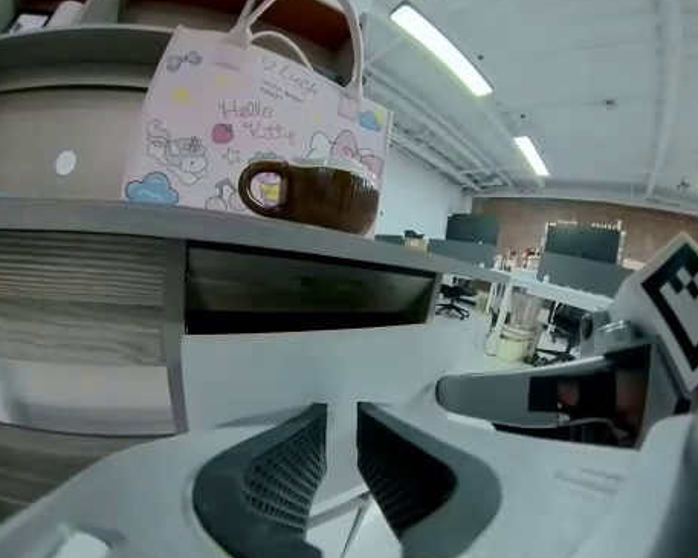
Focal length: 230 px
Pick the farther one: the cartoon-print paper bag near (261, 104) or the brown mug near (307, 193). Farther: the cartoon-print paper bag
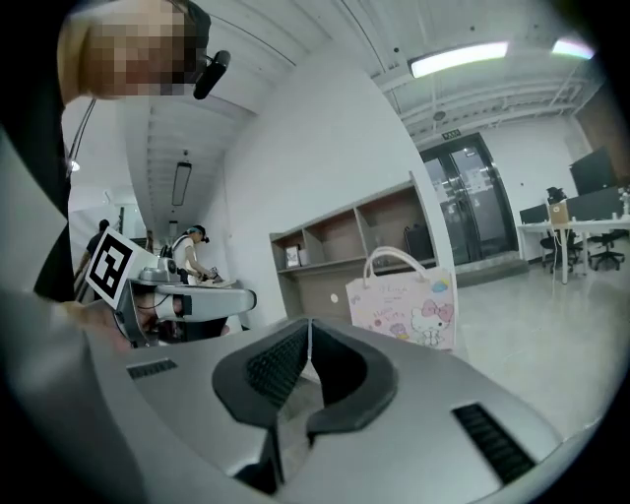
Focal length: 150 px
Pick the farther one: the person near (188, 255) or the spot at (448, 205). Farther: the spot at (448, 205)
